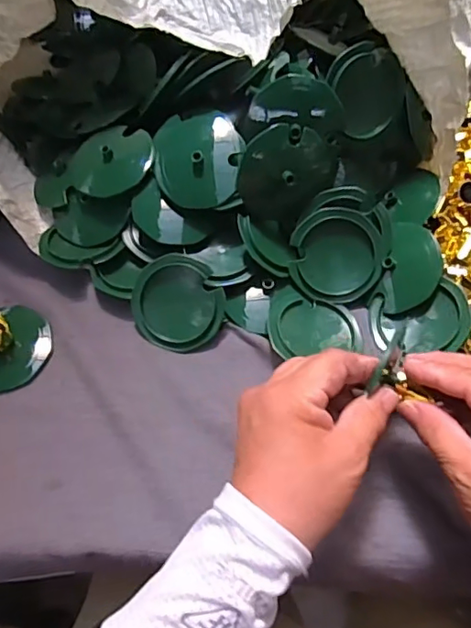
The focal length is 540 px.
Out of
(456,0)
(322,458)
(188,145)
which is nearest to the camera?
(322,458)

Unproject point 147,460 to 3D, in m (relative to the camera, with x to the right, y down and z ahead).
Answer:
(-0.063, 0.106, 0.390)

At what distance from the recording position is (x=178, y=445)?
39.6 cm

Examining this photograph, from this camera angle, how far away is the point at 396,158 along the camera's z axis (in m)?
0.47

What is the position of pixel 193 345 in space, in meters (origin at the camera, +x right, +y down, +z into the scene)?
(-0.034, 0.025, 0.437)

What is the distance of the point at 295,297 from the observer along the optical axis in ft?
1.44

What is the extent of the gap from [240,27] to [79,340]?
0.32 m

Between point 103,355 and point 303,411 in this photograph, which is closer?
point 303,411

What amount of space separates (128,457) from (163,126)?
0.28 meters

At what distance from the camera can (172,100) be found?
468 millimetres

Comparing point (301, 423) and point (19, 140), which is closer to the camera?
point (301, 423)

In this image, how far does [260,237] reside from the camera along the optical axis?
0.45m

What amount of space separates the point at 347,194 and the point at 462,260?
0.11 meters

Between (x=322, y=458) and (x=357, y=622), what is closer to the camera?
(x=322, y=458)

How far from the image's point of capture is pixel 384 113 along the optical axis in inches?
17.24

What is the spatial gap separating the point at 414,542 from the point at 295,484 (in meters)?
0.15

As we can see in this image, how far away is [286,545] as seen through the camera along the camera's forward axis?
0.26 metres

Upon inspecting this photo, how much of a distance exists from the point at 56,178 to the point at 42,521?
0.29 meters

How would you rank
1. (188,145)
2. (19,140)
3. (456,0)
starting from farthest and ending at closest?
(19,140) > (188,145) > (456,0)

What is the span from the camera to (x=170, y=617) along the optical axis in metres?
0.25

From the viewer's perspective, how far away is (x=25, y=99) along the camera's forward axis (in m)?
0.58

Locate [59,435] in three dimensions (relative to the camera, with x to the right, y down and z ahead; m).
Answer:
(-0.132, 0.091, 0.405)

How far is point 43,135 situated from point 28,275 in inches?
6.05
